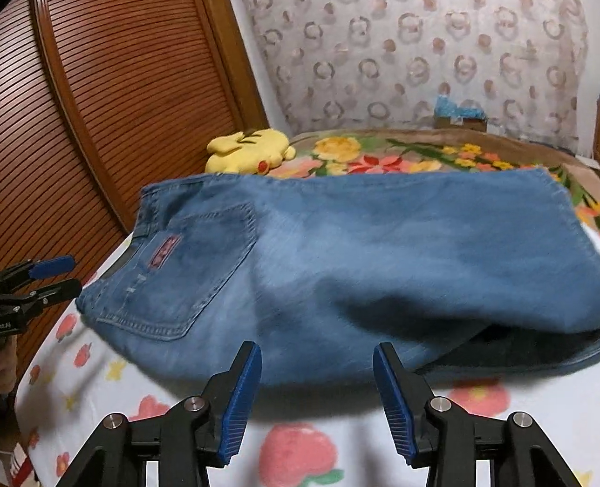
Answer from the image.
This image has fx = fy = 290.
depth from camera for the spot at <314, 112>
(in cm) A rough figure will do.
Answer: ~203 centimetres.
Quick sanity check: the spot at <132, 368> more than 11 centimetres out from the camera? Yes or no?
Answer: Yes.
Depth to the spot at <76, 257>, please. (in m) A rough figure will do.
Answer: ~0.69 metres.
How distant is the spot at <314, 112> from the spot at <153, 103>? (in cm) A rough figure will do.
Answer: ~140 centimetres.
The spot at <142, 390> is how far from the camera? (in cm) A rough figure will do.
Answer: ~21 centimetres.
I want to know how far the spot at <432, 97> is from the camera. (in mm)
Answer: ~1579 millimetres.
